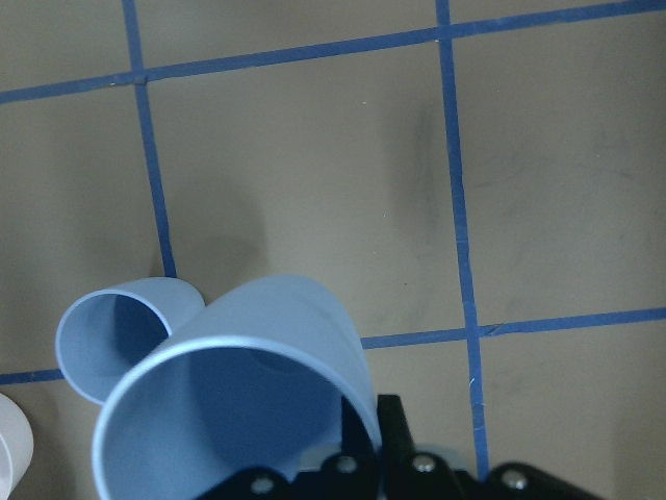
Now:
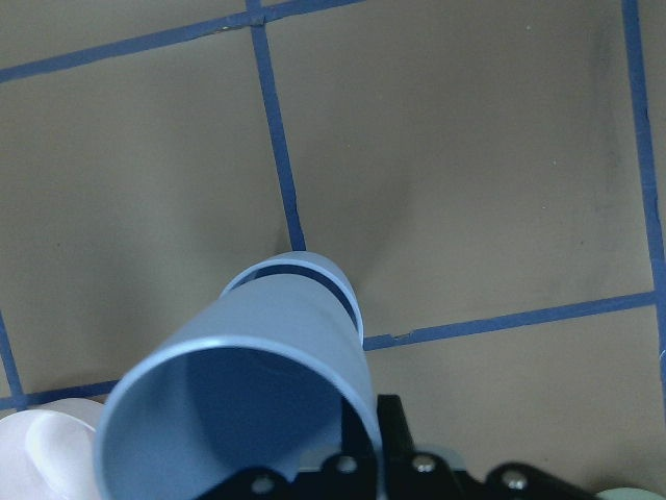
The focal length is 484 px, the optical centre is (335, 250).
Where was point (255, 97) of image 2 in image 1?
[137, 144]
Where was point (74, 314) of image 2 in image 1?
out of view
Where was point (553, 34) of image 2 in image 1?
[385, 110]
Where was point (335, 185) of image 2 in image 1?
[202, 222]
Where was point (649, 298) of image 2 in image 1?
[461, 334]
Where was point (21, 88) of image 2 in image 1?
out of view
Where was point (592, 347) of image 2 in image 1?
[412, 372]
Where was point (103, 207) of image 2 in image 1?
[6, 227]
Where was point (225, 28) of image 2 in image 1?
[113, 84]
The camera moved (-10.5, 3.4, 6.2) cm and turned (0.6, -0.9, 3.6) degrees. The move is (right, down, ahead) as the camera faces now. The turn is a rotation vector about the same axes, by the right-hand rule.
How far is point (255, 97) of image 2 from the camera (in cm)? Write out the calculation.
In image 1: (137, 144)
Lens distortion: small
Corrected for the turn = (137, 144) rotated by (-0.6, 0.9, -3.6) degrees = (140, 162)
Disparity in x = 140 - 255 = -115 px
Pixels from centre = 140 - 335 = -195 px
Depth = (focal length * move right - pixels from centre * move ahead) / disparity = (484 * (-10.5) - (-195) * 6.2) / (-115) = (-5082 - (-1209)) / (-115) = -3873 / (-115) = 33.7 cm
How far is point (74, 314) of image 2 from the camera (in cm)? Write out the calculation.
In image 1: out of view, so can't triangulate
Depth ≈ 36.4 cm
